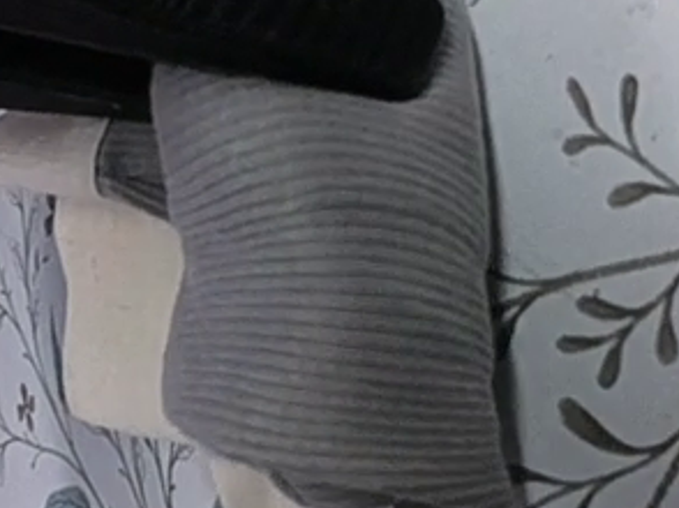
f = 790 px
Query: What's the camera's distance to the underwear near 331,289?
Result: Around 3.5 in.
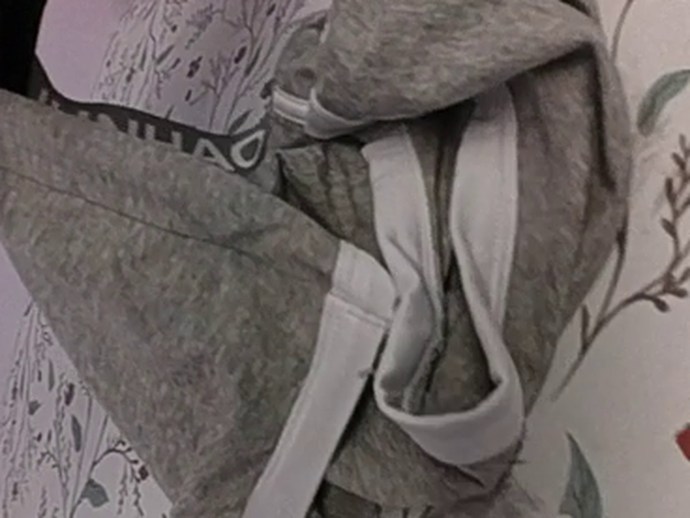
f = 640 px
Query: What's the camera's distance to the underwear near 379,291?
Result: Around 6.7 in.
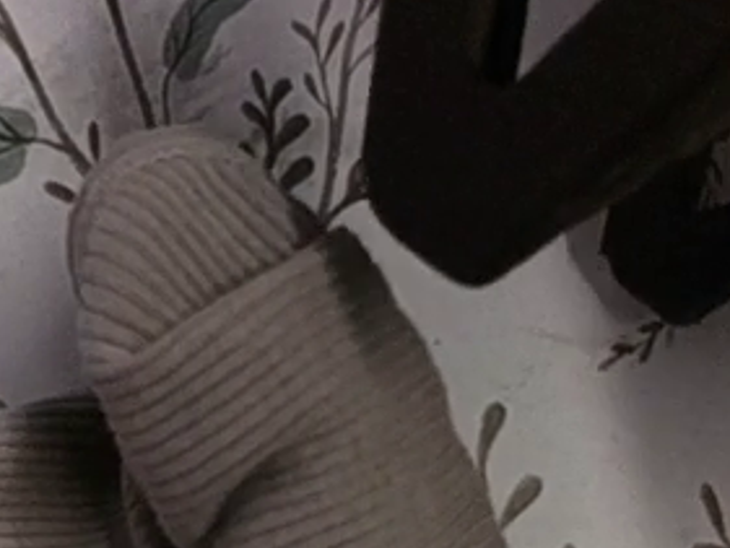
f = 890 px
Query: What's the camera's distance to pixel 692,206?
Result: Around 4.6 in.
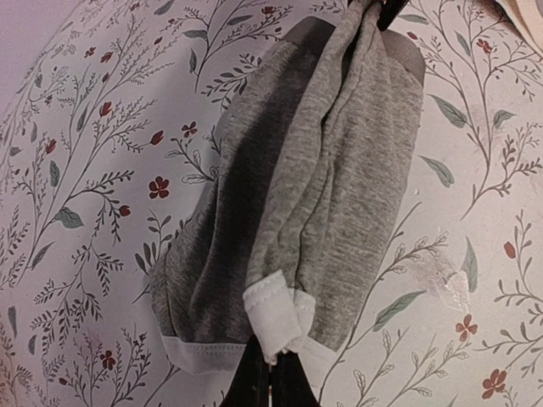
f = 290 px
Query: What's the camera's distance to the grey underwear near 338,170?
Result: Around 4.6 in.
